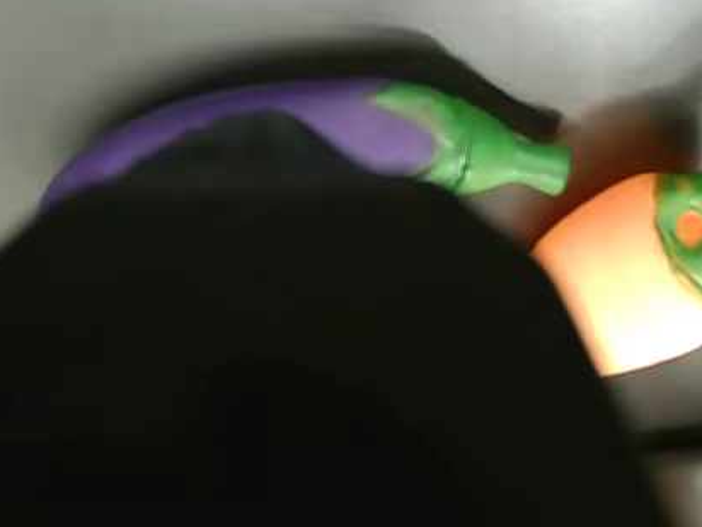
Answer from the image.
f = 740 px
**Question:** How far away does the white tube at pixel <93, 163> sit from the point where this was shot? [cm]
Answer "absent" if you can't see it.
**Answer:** absent

**Question:** Estimate the real-world distance between the surface at <14, 0> and the brinjal at pixel <365, 125>. [cm]
Answer "absent" if you can't see it.
**Answer:** 10.1

**Question:** Depth of the surface at <656, 350> from the viewer? [cm]
**Answer:** 17.1

